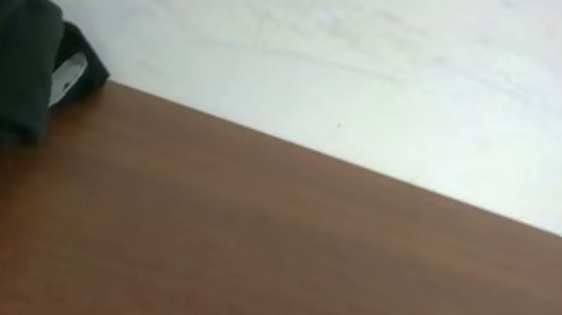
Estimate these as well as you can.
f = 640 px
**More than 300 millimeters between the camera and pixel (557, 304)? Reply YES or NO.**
YES

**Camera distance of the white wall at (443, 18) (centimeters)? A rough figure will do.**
59 centimeters

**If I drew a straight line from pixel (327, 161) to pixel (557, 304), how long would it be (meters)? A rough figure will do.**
0.24 meters

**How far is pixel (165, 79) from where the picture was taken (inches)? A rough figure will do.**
24 inches

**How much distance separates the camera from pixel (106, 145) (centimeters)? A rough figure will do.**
50 centimeters

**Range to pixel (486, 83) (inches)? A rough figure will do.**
24 inches

